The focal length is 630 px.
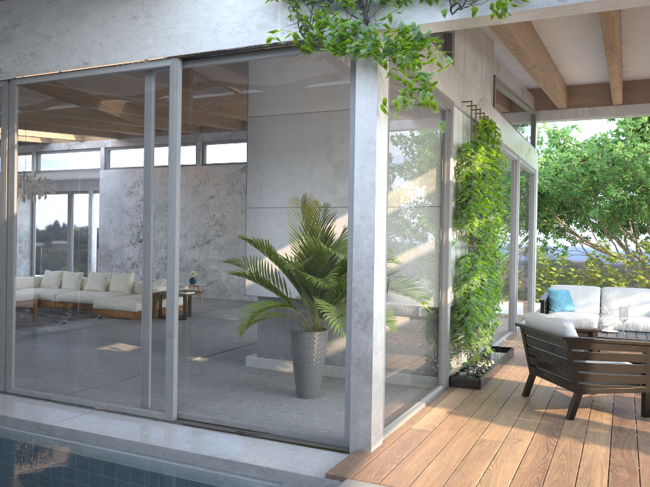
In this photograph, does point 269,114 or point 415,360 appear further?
point 415,360

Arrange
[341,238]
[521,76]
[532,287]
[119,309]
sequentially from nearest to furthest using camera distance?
[341,238] → [119,309] → [521,76] → [532,287]

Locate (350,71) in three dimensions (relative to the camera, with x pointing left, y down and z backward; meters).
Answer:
(-0.17, -1.15, -4.19)

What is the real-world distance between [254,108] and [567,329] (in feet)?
9.60

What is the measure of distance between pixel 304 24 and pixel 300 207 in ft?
3.95

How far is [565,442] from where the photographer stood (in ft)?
14.0

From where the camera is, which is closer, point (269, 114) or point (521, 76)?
point (269, 114)

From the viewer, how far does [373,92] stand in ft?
13.2

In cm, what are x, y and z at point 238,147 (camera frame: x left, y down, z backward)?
(63, -70, -457)

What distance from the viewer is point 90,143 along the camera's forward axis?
509 centimetres

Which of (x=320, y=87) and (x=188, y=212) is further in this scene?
(x=188, y=212)

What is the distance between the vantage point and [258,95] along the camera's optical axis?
450 centimetres

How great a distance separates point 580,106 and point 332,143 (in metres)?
8.13

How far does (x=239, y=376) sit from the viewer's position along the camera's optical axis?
4.57m

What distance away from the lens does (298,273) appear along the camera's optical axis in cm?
436

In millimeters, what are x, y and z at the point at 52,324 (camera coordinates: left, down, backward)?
(2273, 673, -5268)

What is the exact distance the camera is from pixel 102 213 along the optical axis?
5028mm

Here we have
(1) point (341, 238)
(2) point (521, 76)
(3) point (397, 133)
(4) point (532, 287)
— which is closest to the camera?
(1) point (341, 238)

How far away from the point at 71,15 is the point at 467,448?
452 cm

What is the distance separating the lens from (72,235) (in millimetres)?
5171

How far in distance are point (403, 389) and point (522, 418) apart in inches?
37.8

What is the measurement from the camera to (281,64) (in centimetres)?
442

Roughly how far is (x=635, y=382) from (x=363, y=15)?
3472mm
